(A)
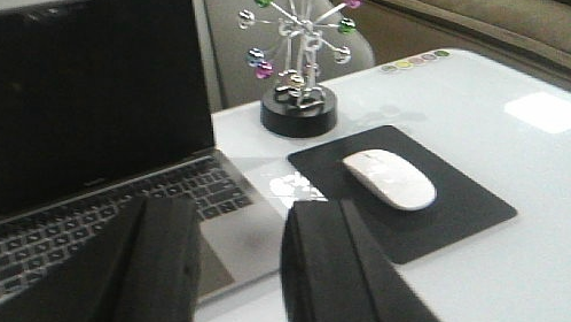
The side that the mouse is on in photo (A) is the right.
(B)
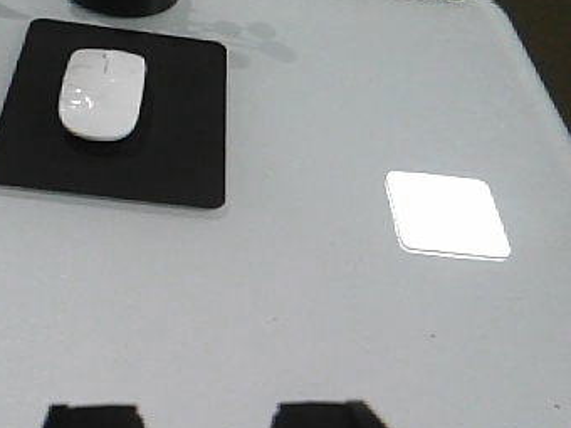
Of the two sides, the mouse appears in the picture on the left.
